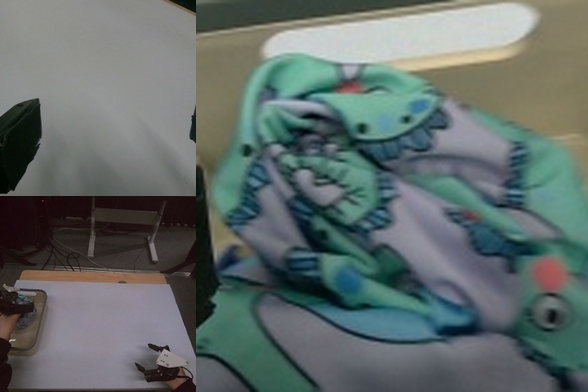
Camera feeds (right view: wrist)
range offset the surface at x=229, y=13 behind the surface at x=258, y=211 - 3.4 centimeters
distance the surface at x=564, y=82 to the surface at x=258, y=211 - 11.2 centimeters
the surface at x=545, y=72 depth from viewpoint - 17.9 centimeters
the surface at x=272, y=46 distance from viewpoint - 17.1 centimeters
